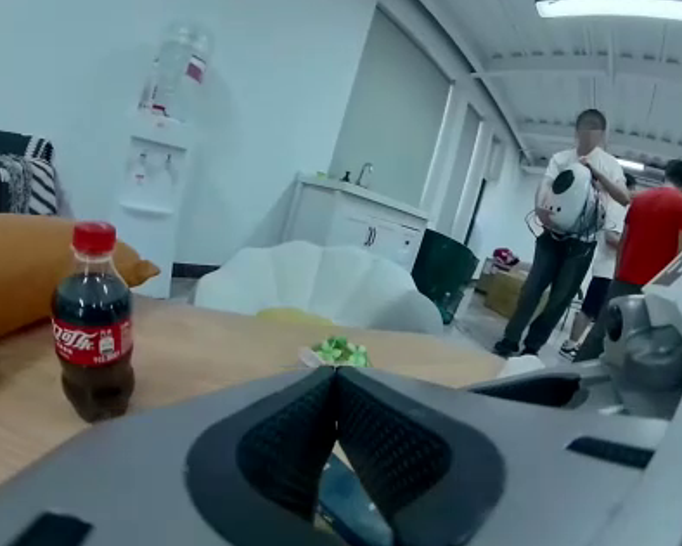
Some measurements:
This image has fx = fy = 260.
Prompt: I want to know how far point (x=443, y=191) is from the camera.
A. 7.157 meters
B. 2.860 meters
C. 1.808 meters
D. 4.524 meters
Response: B

Prompt: From where this photo was taken, how far away is point (x=139, y=188)?
A. 0.477 meters
B. 0.878 meters
C. 2.974 meters
D. 1.616 meters
Response: B

Prompt: What distance separates point (x=475, y=165) from point (x=139, y=188)?
A. 3.855 meters
B. 8.431 meters
Response: A

Prompt: depth of point (x=475, y=165)
A. 1.650 meters
B. 0.409 meters
C. 3.314 meters
D. 0.821 meters
Response: C

Prompt: I want the one farther from the camera, point (x=265, y=23) or point (x=122, y=234).
A. point (x=265, y=23)
B. point (x=122, y=234)
Response: A

Prompt: If I'm looking through this camera, how far away is point (x=147, y=118)?
A. 1.696 meters
B. 0.797 meters
C. 0.374 meters
D. 3.611 meters
Response: B

Prompt: How much distance separates the camera from point (x=452, y=335)?
A. 3.028 meters
B. 1.775 meters
Response: B

Prompt: I'd like to know the distance between point (x=452, y=335) and point (x=122, y=234).
A. 1.998 meters
B. 1.174 meters
Response: A

